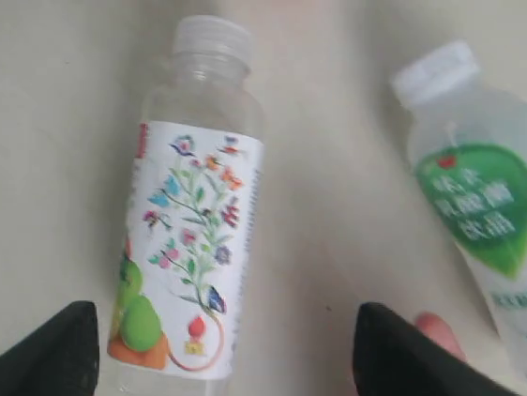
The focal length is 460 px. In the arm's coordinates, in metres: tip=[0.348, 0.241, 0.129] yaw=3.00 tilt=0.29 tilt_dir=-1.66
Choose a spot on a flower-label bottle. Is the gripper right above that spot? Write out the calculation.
Flower-label bottle: at (188, 253)
Spot straight below the gripper: (223, 265)
Offset right in the picture: about -0.016 m
Offset up in the picture: about 0.005 m
Picture right, in the arm's axes = (cos(yaw), sin(yaw)) = (cos(3.00), sin(3.00)) = (-0.990, 0.141)
Picture up, in the arm's axes = (-sin(yaw), cos(yaw)) = (-0.141, -0.990)
Move = offset right * picture right + offset up * picture up = -0.016 * (-0.990, 0.141) + 0.005 * (-0.141, -0.990) = (0.015, -0.007) m
New position = tip + move = (0.348, 0.241) + (0.015, -0.007) = (0.363, 0.234) m
Length of the move = sqrt(0.015^2 + (-0.007)^2) = 0.017 m
Lined up (within 0.02 m)? 0.017 < 0.02, so yes
